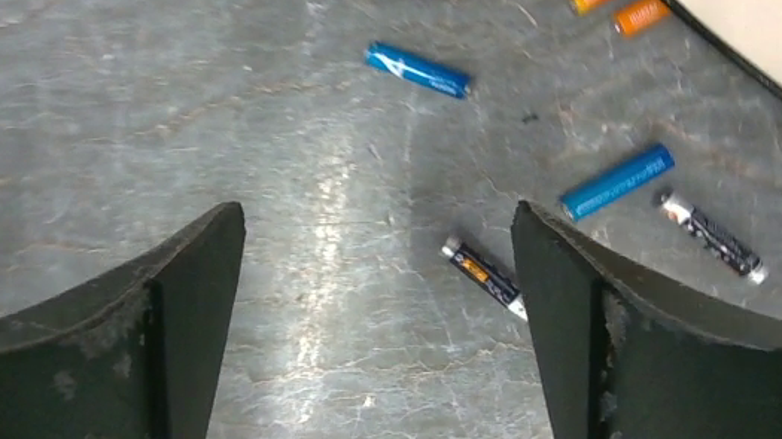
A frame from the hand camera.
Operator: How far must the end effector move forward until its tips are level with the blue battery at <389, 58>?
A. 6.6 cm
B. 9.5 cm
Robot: B.
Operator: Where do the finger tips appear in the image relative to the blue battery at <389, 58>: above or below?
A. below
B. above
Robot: A.
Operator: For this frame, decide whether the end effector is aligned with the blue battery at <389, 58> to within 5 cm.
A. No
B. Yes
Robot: B.
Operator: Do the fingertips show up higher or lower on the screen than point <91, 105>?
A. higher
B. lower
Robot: B.
